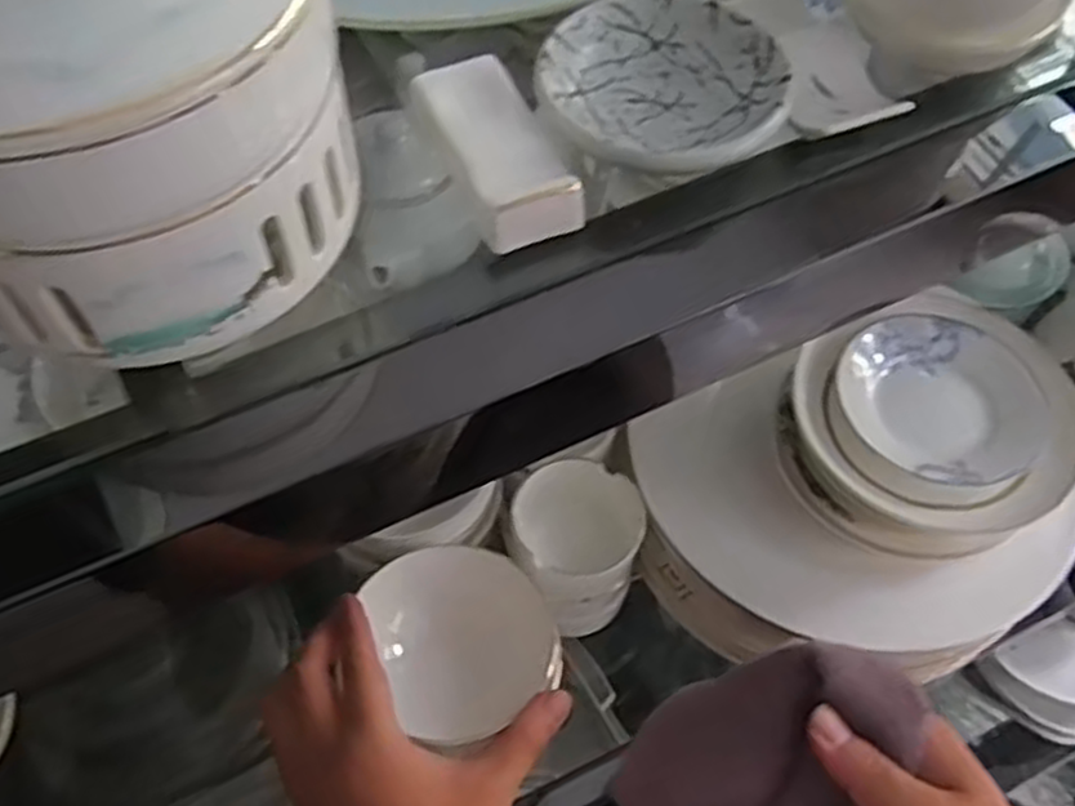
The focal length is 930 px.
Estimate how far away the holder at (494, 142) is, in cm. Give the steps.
Opposite edges: (448, 65), (549, 239)
True span ≈ 6.7 cm
Span in the image = √((549 − 448)² + (239 − 65)²) = 201 px
Distance = focal length × true span / span in the image = 930 × 6.7 / 201 = 31.0 cm
